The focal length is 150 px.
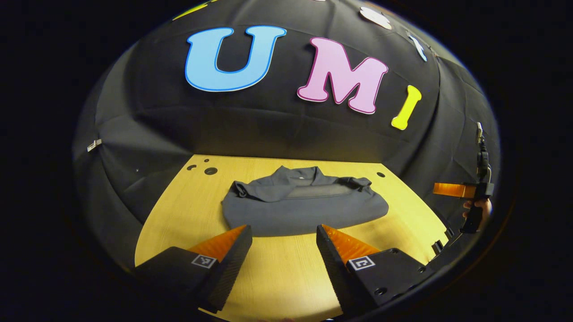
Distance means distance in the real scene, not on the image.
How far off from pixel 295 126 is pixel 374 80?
40.8cm

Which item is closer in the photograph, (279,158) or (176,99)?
(176,99)

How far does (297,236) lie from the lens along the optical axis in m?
0.31

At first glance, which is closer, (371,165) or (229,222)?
(229,222)

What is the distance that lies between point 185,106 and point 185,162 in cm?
32.2

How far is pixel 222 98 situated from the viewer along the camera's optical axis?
0.40 m

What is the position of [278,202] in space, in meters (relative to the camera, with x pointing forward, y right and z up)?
(0.397, -0.022, -0.125)

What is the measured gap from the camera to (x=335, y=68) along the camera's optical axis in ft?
1.20

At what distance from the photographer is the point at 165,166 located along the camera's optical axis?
1.635 ft

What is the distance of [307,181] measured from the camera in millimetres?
526

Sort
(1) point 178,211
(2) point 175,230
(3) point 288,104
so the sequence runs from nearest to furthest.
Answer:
1. (2) point 175,230
2. (1) point 178,211
3. (3) point 288,104

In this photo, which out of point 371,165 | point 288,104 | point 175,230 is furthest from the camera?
point 371,165

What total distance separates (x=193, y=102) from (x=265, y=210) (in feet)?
1.54

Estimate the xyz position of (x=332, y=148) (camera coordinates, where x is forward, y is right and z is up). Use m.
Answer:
(0.644, 0.218, 0.084)

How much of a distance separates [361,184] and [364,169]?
0.24m

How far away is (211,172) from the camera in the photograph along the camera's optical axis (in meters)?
0.51

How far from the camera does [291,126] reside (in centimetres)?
53.5

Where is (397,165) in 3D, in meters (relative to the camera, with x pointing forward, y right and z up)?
(0.708, 0.701, -0.006)

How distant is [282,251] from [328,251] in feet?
0.76

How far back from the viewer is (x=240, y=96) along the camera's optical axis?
0.41m

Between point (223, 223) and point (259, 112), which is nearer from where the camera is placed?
point (223, 223)

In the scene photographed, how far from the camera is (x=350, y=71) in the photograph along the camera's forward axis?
0.37 meters

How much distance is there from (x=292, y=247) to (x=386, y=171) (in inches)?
27.68
